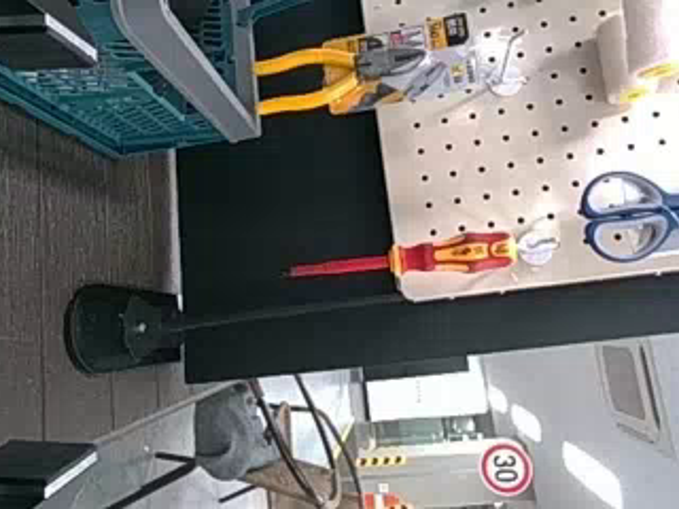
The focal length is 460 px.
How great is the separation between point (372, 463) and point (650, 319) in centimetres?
455.2

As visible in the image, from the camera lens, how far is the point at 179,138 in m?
0.44

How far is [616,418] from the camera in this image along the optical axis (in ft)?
11.36

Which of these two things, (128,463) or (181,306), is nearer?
(181,306)

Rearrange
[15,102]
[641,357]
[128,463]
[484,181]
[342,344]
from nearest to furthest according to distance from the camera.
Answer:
[15,102] → [484,181] → [342,344] → [128,463] → [641,357]

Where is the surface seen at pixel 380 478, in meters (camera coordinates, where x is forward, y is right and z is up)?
(4.533, 0.403, -2.204)

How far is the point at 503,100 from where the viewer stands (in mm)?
480

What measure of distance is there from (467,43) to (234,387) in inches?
45.76

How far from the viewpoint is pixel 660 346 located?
9.748ft

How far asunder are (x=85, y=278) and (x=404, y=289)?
29.7 cm

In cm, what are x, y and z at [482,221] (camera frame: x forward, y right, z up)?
(46.8, 14.4, 3.3)

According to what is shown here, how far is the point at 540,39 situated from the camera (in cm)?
48.3

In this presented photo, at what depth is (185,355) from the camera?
533 millimetres

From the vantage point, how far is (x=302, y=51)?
16.41 inches

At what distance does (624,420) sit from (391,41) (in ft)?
12.49

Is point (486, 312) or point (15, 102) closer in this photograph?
point (15, 102)

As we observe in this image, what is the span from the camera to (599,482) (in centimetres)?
340.2

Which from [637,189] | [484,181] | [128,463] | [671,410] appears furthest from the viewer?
[671,410]

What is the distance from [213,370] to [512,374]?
437.3 cm

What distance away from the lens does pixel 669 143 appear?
0.46 meters

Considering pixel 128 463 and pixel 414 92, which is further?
pixel 128 463

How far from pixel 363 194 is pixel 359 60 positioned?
6.38 inches

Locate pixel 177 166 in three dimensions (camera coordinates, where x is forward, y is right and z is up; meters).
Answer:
(0.572, -0.204, 0.110)
